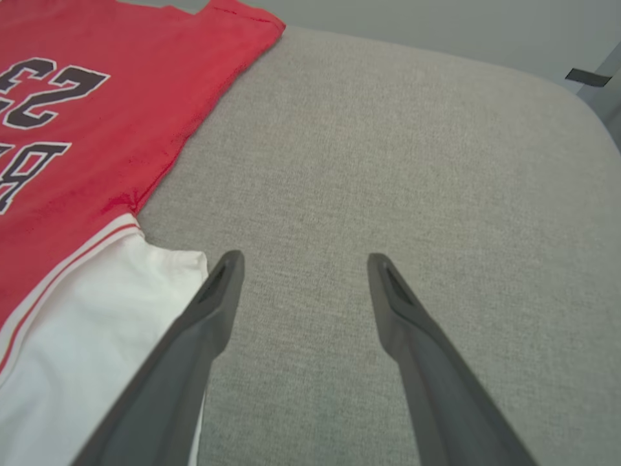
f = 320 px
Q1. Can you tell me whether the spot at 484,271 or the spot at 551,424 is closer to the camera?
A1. spot at 551,424

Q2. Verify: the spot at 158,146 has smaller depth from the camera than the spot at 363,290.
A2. nope

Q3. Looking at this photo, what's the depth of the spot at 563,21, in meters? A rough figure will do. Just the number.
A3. 0.46

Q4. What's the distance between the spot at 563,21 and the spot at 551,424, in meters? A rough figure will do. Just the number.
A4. 0.56

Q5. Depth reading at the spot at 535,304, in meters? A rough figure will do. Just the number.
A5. 0.21

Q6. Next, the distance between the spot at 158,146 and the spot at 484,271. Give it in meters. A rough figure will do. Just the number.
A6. 0.24

